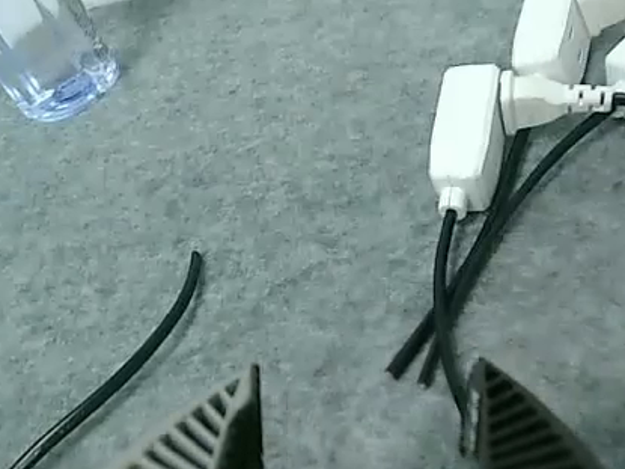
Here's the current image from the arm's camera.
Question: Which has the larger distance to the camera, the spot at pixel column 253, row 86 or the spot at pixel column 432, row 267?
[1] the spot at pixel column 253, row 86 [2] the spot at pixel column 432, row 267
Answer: 1

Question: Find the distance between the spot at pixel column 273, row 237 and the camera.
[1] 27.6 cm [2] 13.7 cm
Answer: 1

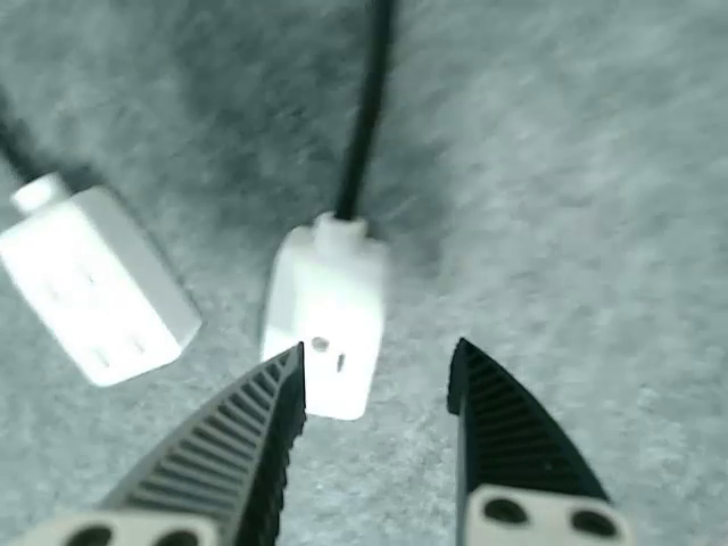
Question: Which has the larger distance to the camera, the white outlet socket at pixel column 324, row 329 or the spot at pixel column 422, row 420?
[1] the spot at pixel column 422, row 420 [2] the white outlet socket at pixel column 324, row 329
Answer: 1

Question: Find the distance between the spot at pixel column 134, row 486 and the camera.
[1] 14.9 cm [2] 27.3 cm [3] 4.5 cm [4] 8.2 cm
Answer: 4

